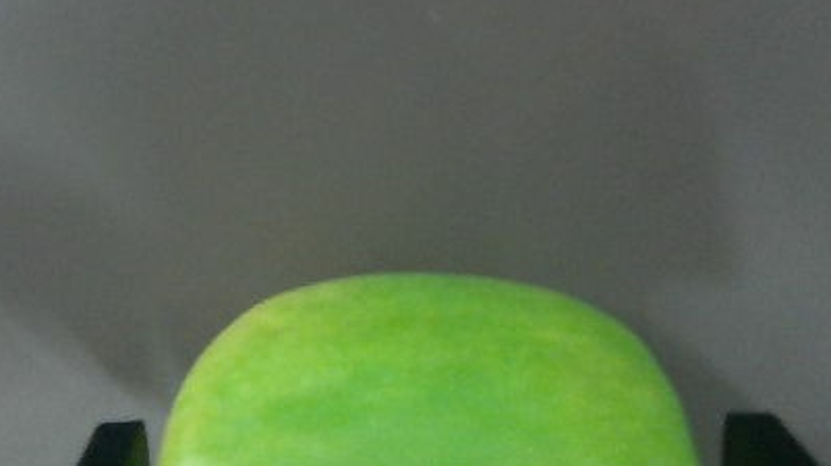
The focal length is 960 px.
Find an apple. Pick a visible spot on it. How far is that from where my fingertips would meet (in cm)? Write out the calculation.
Where the fingertips would meet: pixel (430, 441), depth: about 16.0 cm
Apple: pixel (388, 429), depth: about 13.2 cm
Ahead = object depth - fingertip depth = 13.2 - 16.0 = -2.8 cm
Right of the fingertips: about -0.8 cm
Down from the fingertips: about -1.2 cm
Total distance = sqrt(ahead^2 + right^2 + down^2) = sqrt((-2.8)^2 + (-0.8)^2 + (-1.2)^2) = 3.1 cm
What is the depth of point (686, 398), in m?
0.172
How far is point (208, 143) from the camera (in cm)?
16.8
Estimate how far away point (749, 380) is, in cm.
17.2
